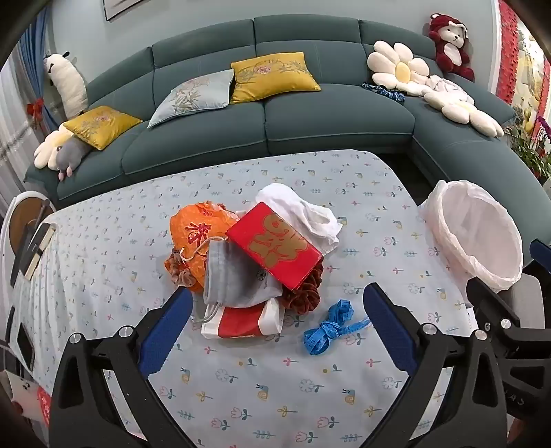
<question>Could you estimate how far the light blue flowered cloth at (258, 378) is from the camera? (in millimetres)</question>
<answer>Somewhere near 197 millimetres.</answer>
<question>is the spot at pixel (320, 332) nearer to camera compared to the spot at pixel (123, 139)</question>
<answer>yes</answer>
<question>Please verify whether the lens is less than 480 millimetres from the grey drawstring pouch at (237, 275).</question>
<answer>yes</answer>
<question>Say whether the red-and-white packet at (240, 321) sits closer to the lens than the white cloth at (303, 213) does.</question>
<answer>yes</answer>
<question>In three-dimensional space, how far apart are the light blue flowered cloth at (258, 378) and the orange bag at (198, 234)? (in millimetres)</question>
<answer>Best guess: 188 millimetres.</answer>
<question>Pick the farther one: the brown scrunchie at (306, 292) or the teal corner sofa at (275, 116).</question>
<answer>I think the teal corner sofa.</answer>
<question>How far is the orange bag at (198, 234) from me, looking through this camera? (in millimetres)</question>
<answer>247 millimetres, roughly.</answer>
